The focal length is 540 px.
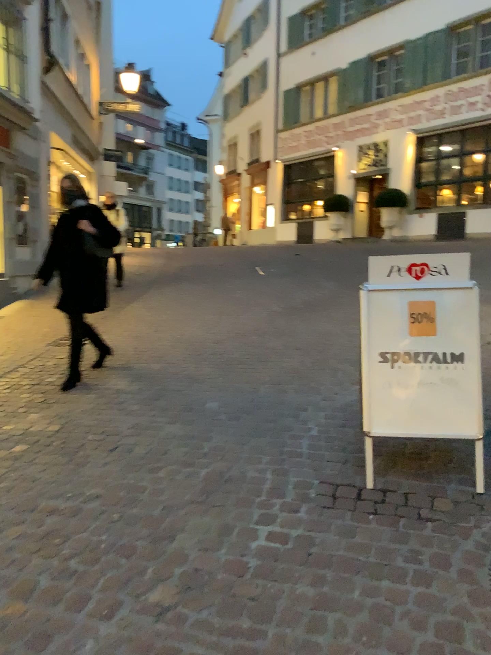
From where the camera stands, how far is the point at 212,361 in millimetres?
4789

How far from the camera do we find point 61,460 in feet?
9.88

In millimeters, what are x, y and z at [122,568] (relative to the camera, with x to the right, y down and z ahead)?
(-463, 942, 2055)

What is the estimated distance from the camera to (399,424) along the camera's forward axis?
8.44 feet

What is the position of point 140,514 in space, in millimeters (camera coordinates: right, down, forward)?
(-466, 870, 2424)

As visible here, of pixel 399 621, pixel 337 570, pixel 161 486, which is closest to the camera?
pixel 399 621

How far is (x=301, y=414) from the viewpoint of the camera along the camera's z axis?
3463 mm

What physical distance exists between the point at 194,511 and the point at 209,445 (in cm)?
68

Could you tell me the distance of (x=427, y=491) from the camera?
8.20 ft

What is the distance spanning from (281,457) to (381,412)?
0.62 meters

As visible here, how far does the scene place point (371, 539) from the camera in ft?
7.06

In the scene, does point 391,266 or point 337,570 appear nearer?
point 337,570

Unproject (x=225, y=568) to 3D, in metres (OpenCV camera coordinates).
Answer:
(-0.07, 0.93, 2.02)

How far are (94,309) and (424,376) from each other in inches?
111

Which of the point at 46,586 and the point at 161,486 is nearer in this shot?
the point at 46,586

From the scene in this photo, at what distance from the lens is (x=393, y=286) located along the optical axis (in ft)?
8.76

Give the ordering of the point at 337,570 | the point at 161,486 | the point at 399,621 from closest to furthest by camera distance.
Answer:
1. the point at 399,621
2. the point at 337,570
3. the point at 161,486

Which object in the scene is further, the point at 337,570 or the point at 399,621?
the point at 337,570

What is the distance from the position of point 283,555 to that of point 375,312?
122cm

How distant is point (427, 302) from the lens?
2.62 meters

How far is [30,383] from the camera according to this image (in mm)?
4512

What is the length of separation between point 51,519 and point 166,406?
138 centimetres

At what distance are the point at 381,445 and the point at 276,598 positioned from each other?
1.23 m
